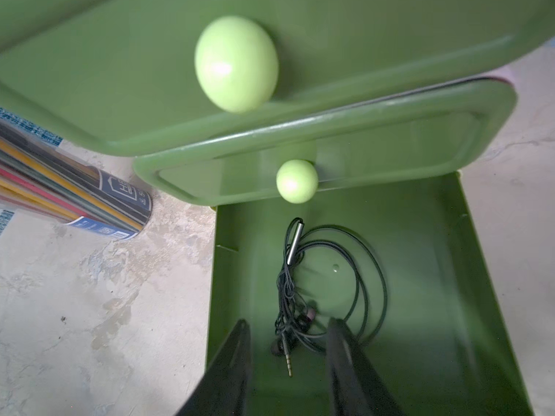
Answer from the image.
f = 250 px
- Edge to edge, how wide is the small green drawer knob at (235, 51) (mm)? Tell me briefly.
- 24 mm wide.
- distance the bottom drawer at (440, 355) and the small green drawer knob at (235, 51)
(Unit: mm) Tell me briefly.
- Roughly 230 mm.
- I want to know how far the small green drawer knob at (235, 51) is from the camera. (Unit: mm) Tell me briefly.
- About 68 mm from the camera.
